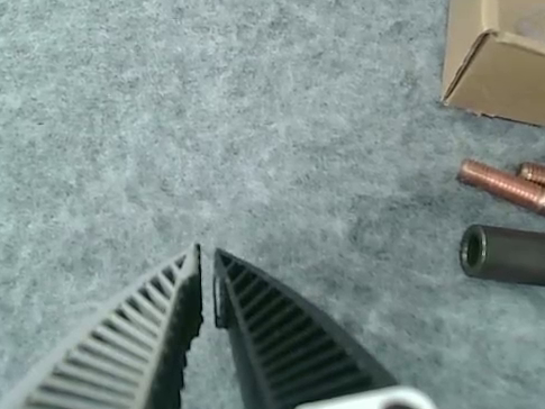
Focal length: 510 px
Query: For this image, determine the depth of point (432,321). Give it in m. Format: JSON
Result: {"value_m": 0.165}
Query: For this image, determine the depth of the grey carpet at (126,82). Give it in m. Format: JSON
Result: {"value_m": 0.188}
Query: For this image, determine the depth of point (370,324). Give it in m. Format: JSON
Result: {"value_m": 0.165}
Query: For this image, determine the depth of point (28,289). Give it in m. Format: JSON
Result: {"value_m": 0.165}
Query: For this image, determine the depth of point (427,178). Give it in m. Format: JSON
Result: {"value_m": 0.178}
